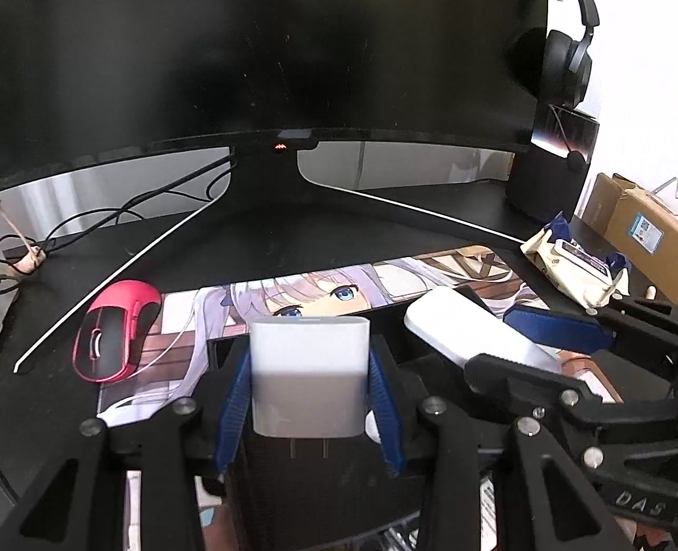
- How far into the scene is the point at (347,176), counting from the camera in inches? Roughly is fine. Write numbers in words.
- Nineteen inches.
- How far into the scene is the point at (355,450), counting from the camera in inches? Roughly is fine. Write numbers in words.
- Seven inches.
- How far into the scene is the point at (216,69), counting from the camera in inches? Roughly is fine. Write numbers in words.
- Seven inches.
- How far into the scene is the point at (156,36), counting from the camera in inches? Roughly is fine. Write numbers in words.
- Six inches.
